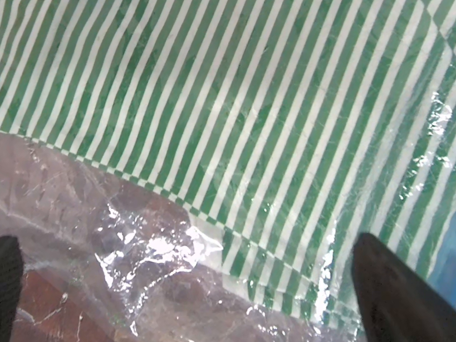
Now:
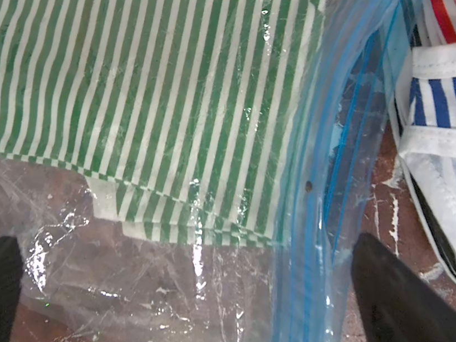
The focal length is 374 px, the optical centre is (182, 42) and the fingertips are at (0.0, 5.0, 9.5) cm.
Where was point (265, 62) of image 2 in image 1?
[412, 140]
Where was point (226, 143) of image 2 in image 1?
[352, 219]
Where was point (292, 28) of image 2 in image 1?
[452, 110]
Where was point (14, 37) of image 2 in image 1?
[137, 48]
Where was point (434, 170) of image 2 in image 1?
out of view
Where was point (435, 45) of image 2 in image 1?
out of view
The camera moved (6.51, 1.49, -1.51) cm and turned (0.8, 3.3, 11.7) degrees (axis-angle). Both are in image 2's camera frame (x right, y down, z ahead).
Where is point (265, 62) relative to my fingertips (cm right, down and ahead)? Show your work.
Same point in image 1: (412, 140)
Lens distortion: small
Without the rotation = (412, 140) rotated by (-0.8, -3.3, -11.7) degrees = (399, 97)
Disparity in x = 399 − 265 = 134 px
Pixels from centre = 399 − 182 = 217 px
Depth = (focal length × move right − pixels from centre × move ahead) / disparity = (374 × 6.51 − 217 × (-1.51)) / 134 = (2434.74 − (-327.67)) / 134 = 2762.41 / 134 = 20.6 cm
Right of the camera = (x − centre x) × depth / focal length = (265 − 182) × 20.6 / 374 = 4.6 cm
Down from the camera = (y − centre y) × depth / focal length = (62 − 42) × 20.6 / 374 = 1.1 cm
From the fingertips = (right, down, depth) − fingertips = (4.6, 1.1, 20.6) − (0.0, 5.0, 9.5) = (4.6, -3.9, 11.1) cm
Would closing now pinch that exact spot? no
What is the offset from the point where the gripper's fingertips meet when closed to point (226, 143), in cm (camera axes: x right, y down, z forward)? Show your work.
Same point in image 1: (352, 219)
Lens distortion: small
Without the rotation = (352, 219) rotated by (-0.8, -3.3, -11.7) degrees = (360, 185)
Disparity in x = 360 − 226 = 134 px
Pixels from centre = 360 − 182 = 178 px
Depth = (focal length × move right − pixels from centre × move ahead) / disparity = (374 × 6.51 − 178 × (-1.51)) / 134 = (2434.74 − (-268.78)) / 134 = 2703.52 / 134 = 20.2 cm
Right of the camera ≈ 2.4 cm
Down from the camera ≈ 5.1 cm
From the fingertips = (right, down, depth) − fingertips = (2.4, 5.1, 20.2) − (0.0, 5.0, 9.5) = (2.4, 0.1, 10.7) cm
Would closing now pinch that exact spot? no
